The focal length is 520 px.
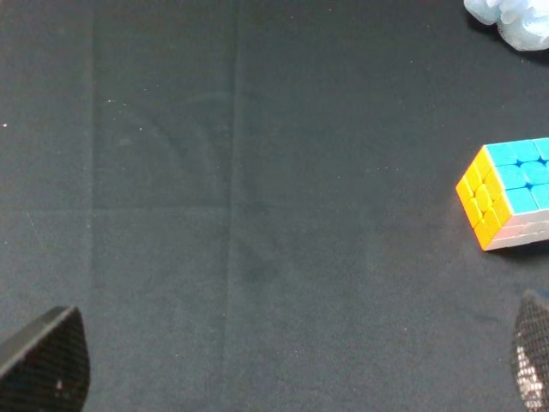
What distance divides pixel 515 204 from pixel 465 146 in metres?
0.103

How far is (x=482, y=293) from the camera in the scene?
371 millimetres

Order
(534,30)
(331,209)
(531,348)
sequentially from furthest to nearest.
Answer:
(534,30) → (331,209) → (531,348)

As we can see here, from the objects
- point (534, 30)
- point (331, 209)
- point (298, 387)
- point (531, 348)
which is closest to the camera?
point (531, 348)

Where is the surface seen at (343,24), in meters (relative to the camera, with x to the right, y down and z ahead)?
(0.067, -0.172, 0.506)

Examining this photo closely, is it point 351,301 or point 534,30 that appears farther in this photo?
point 534,30

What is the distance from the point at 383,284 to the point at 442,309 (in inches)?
1.67

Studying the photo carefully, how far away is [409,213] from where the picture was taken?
1.319 ft

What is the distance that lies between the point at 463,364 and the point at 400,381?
0.045 m

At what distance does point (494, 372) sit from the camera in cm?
34.4

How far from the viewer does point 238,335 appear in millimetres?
350

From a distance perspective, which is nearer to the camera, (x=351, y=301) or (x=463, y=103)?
(x=351, y=301)

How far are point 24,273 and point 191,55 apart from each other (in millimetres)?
236

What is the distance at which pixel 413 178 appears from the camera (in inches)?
16.48

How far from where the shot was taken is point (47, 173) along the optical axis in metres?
0.408

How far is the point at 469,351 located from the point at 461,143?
17.4 centimetres

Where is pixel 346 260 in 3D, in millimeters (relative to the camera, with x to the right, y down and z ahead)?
(53, 42, 380)

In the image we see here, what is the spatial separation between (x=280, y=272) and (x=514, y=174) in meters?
0.174

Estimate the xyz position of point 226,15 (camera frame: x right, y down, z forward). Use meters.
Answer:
(-0.046, -0.181, 0.506)

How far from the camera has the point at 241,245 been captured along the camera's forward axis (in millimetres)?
383

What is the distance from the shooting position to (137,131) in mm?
432

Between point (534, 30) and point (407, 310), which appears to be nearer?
point (407, 310)

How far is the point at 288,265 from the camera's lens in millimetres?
377
